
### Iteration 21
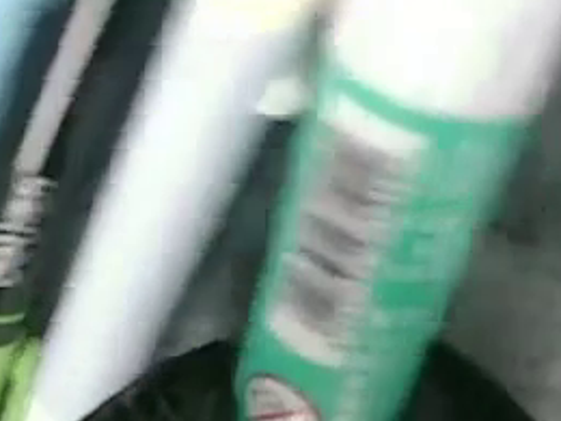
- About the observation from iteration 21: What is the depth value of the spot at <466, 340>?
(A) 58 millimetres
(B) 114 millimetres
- B
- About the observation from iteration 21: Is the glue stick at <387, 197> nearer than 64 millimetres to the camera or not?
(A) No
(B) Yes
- A

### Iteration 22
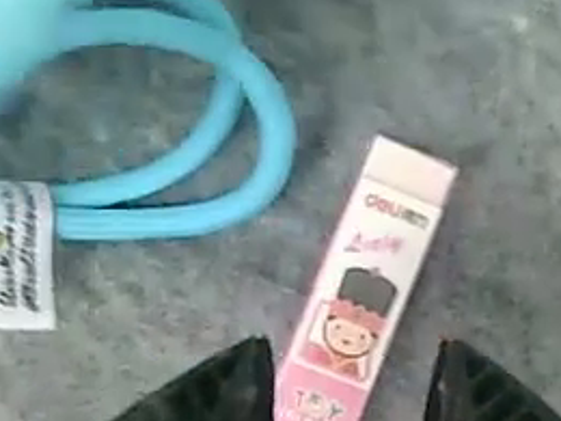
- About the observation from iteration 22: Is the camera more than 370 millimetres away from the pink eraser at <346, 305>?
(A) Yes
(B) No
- B
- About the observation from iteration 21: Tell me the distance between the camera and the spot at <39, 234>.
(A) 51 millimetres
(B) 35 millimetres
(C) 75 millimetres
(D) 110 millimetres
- D
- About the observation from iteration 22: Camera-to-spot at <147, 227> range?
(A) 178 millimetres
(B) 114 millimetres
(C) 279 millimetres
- A
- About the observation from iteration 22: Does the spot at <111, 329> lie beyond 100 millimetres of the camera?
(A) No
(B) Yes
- B
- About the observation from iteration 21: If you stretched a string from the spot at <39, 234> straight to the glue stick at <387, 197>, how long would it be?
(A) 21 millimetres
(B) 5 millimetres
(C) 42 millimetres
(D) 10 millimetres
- C
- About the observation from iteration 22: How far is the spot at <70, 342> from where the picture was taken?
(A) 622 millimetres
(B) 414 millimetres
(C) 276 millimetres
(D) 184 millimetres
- D
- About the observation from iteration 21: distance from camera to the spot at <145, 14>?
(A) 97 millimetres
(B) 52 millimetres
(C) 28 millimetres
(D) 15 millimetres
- A
